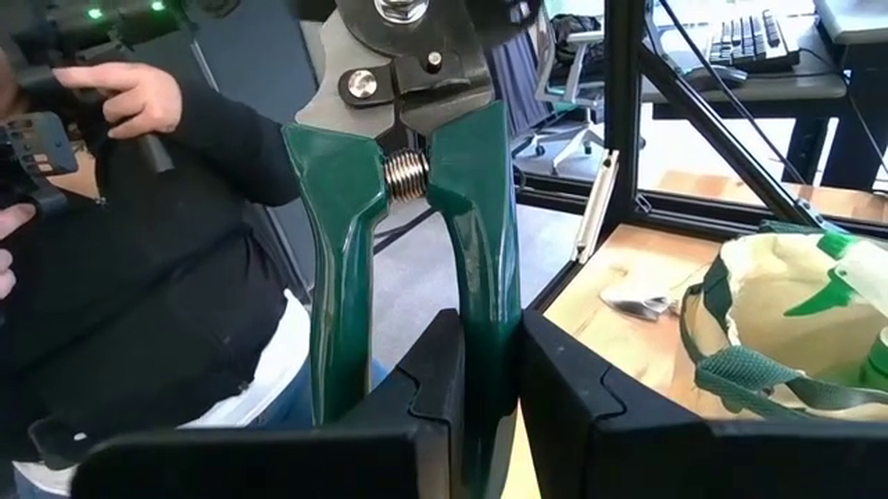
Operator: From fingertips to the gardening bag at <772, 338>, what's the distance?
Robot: 30.8 centimetres.
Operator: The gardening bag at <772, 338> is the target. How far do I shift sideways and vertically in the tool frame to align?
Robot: Right by 21.8 centimetres; down by 11.7 centimetres.
